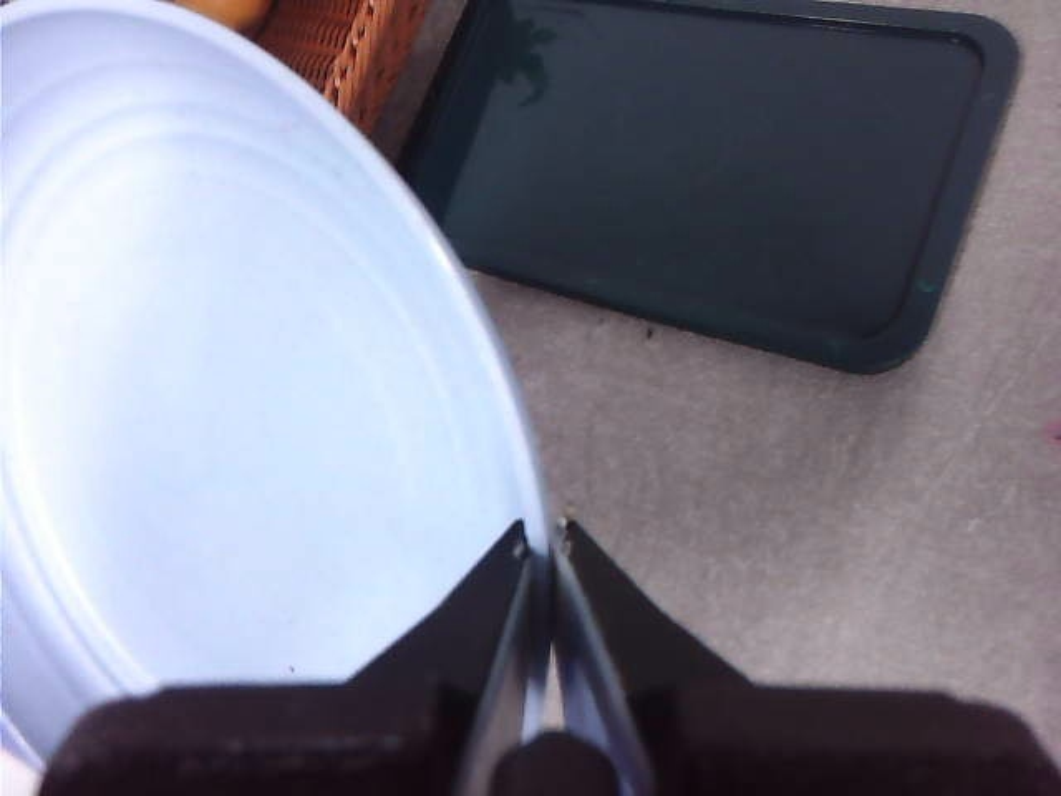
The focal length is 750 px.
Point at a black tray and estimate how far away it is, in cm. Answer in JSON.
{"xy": [746, 173], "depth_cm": 33.4}
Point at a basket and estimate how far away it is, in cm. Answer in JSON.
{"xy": [348, 45], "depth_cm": 33.6}
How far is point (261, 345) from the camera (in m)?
0.160
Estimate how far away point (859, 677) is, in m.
0.277
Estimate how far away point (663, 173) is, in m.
0.346
